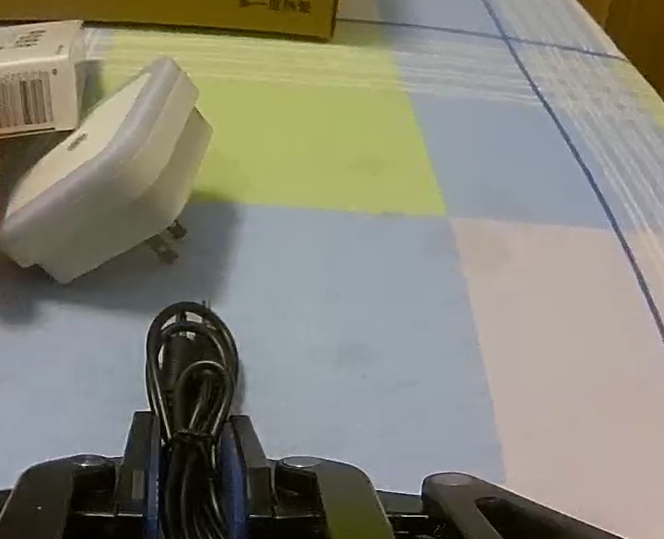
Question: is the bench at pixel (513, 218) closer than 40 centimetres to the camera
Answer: yep

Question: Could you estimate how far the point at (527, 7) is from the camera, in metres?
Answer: 0.430 metres

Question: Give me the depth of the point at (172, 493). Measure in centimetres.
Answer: 12.2 centimetres

